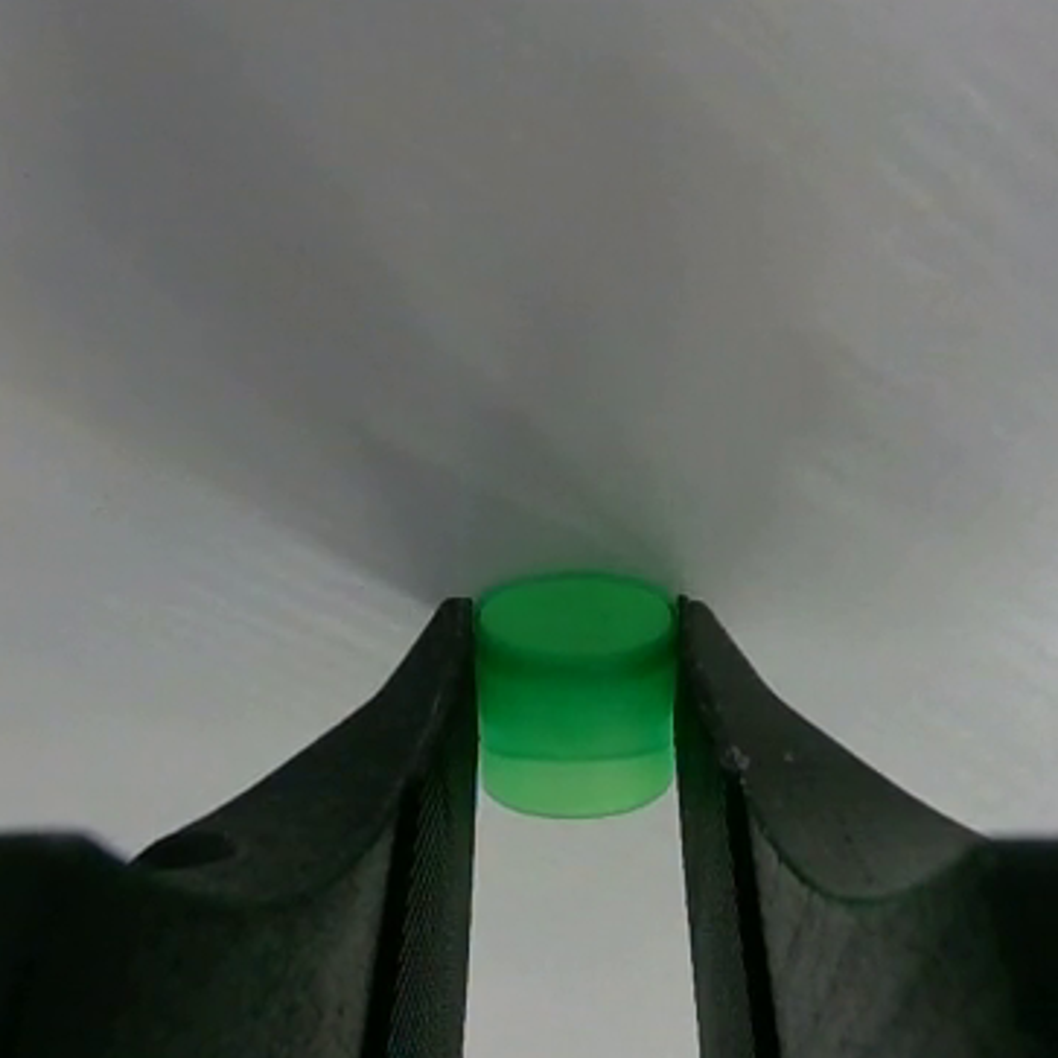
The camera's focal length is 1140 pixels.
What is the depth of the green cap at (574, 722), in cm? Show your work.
True size ≈ 3.1 cm
Endpoints: (574, 572), (574, 817)
Size in pixels = 817 − 572 = 245 px
Distance from the camera = focal length × true size / size in pixels = 1140 × 3.1 / 245 = 14.4 cm
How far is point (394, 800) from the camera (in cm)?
8.5
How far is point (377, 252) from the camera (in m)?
0.128
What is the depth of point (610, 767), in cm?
14.1
